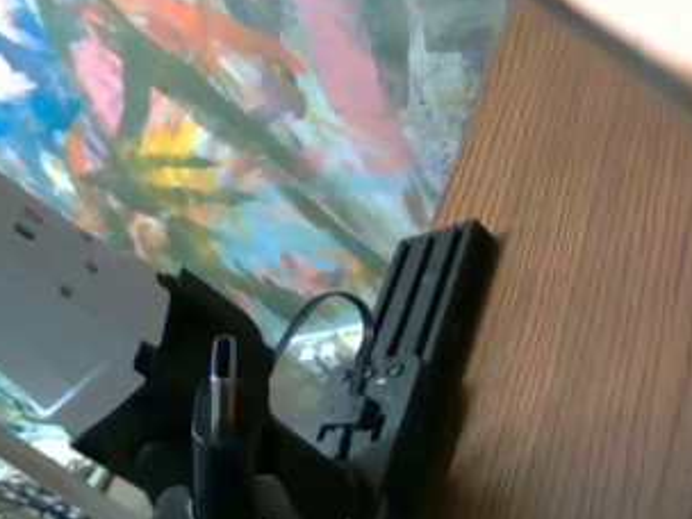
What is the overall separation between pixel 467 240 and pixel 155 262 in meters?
1.098

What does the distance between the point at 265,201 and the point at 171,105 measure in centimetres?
21.3

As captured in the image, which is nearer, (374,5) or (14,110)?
(374,5)

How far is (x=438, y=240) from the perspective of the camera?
47.8cm

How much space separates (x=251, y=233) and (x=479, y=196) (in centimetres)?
77.7

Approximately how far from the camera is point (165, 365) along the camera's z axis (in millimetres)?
283

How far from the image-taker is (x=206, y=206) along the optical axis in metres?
1.242

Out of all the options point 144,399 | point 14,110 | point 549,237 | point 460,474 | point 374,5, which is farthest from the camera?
point 14,110

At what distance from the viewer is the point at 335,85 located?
93.2 cm

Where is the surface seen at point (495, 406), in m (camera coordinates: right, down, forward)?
(0.072, 0.074, 0.390)

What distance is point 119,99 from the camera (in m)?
1.094

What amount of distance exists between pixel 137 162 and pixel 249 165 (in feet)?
0.751

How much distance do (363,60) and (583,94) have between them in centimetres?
41.8

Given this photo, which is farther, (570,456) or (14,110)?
(14,110)

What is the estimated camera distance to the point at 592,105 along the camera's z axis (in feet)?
1.632

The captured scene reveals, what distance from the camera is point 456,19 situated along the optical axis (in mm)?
807

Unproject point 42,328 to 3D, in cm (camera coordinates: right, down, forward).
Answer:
(-11.2, 2.6, 25.7)

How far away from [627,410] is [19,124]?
1.182 metres

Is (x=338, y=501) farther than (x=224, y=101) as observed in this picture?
No

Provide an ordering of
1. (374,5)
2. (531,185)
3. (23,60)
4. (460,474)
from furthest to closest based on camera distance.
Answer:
(23,60) > (374,5) > (531,185) > (460,474)

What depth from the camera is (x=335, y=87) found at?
36.84 inches

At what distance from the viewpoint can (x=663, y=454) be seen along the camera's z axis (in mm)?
317

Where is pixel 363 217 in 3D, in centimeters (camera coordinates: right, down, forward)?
(2.0, -6.2, 111.6)
